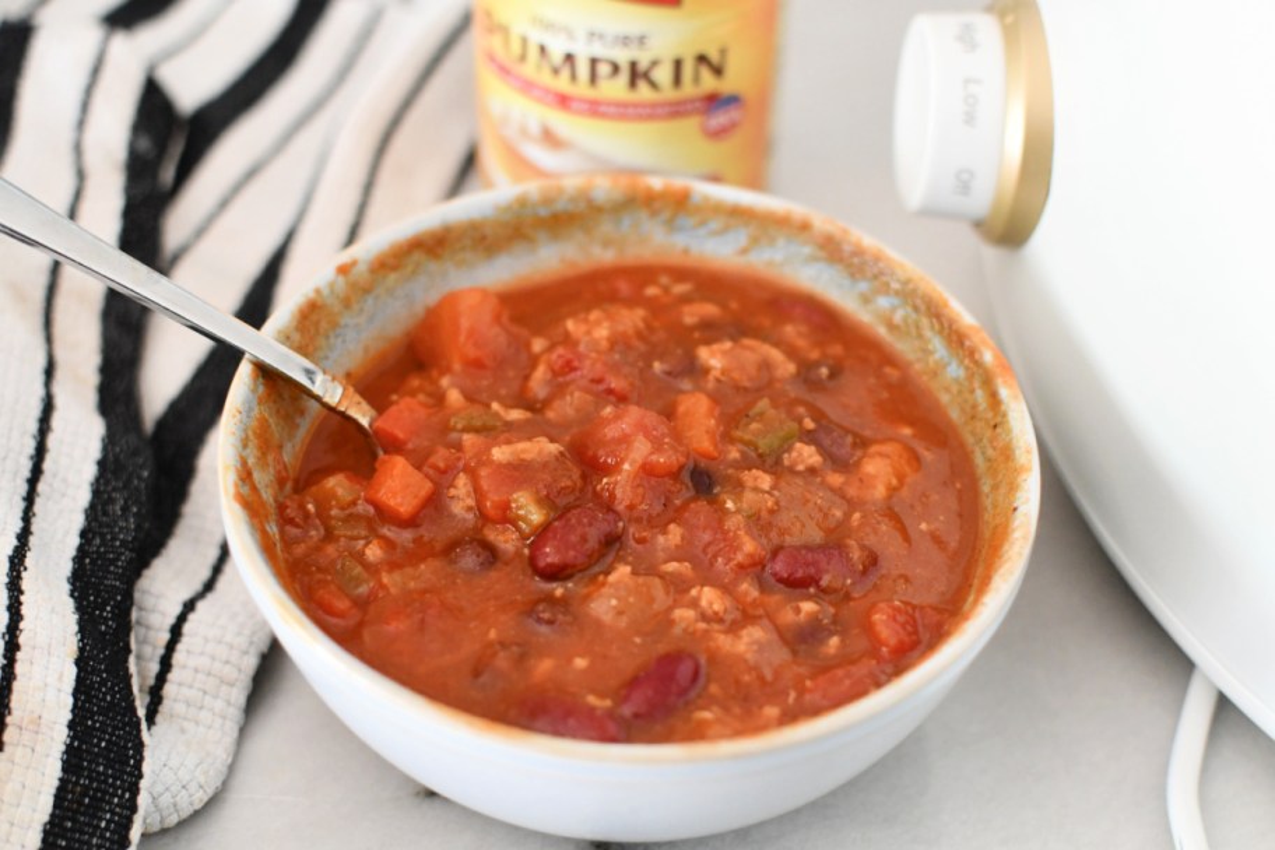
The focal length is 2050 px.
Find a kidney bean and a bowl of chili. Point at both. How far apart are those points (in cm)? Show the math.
Kidney bean: pixel (821, 566), depth: about 36.6 cm
Bowl of chili: pixel (634, 501), depth: about 37.5 cm
Offset in the image plane: about 3.5 cm
Depth offset = 37.5 - 36.6 = 0.9 cm
Distance = sqrt(offset in the image plane^2 + depth offset^2) = sqrt(3.5^2 + 0.9^2) = 3.6 cm
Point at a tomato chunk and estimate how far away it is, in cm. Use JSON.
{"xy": [520, 474], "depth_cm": 37.6}
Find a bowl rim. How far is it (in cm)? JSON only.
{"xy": [636, 751], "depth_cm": 31.9}
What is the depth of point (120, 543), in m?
0.395
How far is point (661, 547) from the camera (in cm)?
37.0
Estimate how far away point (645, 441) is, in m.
0.380
